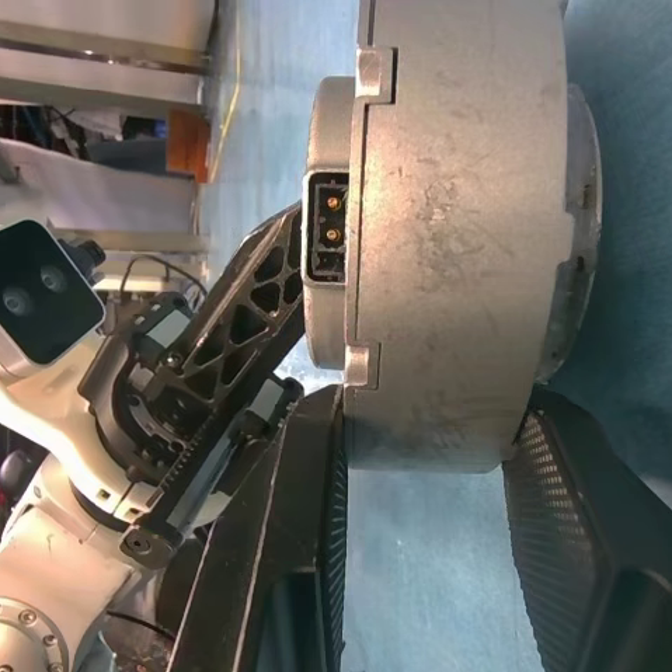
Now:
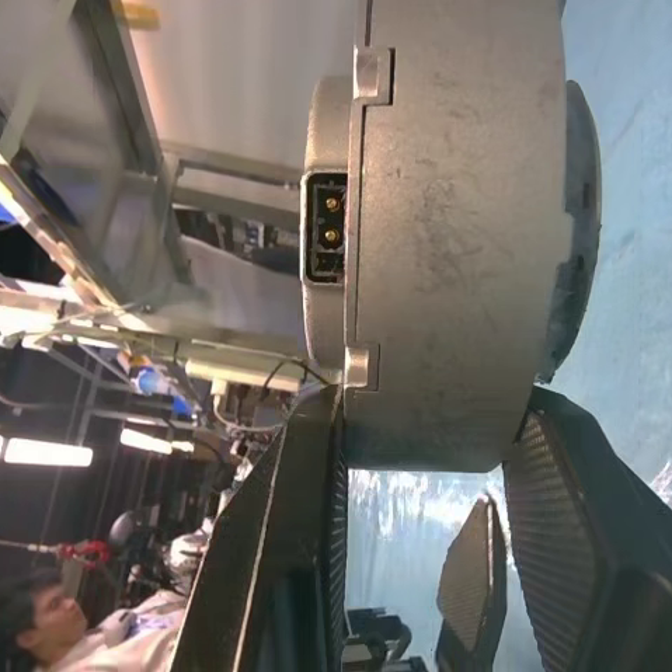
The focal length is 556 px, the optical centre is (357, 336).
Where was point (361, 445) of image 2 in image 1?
on the gripper
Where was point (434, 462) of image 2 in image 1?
on the gripper
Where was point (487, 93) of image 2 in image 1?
moved
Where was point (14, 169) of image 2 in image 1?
out of view
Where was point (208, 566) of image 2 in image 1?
on the gripper
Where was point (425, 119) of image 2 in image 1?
moved
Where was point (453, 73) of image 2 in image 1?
moved
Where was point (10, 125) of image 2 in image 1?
out of view
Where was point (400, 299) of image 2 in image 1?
moved
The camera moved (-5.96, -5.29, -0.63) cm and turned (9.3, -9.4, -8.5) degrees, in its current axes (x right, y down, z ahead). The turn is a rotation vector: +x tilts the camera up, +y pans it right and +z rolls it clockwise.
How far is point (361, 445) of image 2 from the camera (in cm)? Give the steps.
In image 1: it moves with the camera, so can't triangulate
Depth ~ 8.5 cm
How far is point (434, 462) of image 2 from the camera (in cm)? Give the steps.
In image 1: it moves with the camera, so can't triangulate
Depth ~ 8.8 cm
